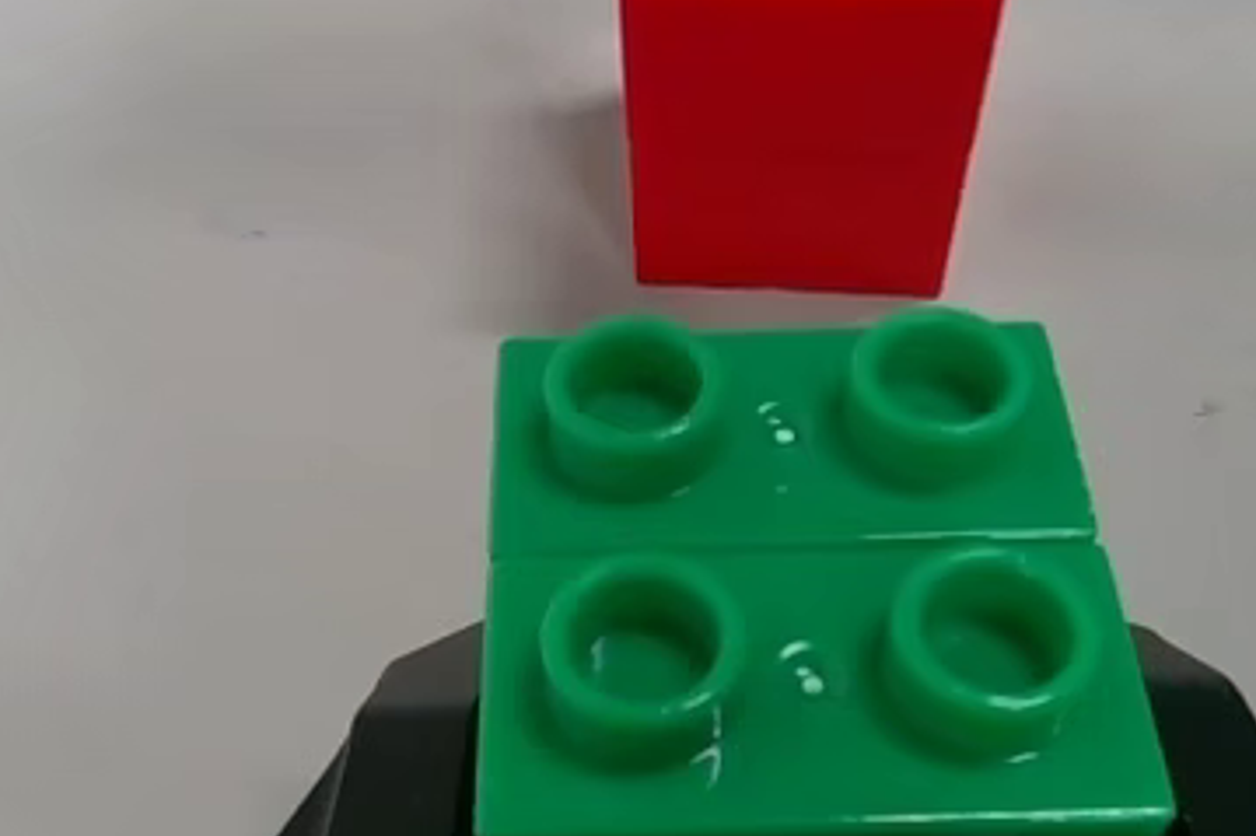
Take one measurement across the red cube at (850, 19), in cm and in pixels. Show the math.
Actual span: about 3.1 cm
Edge pixels: (621, 19), (998, 19)
Span in the image = 998 - 621 = 377 px
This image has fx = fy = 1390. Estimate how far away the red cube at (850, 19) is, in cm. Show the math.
Depth = focal length * actual span / span in the image = 1390 * 3.1 / 377 = 11.4 cm
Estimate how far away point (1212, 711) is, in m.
0.079
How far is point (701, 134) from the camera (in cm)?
12.3
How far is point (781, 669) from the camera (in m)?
0.071
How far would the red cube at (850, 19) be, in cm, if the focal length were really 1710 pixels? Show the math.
Depth = focal length * actual span / span in the image = 1710 * 3.1 / 377 = 14.1 cm
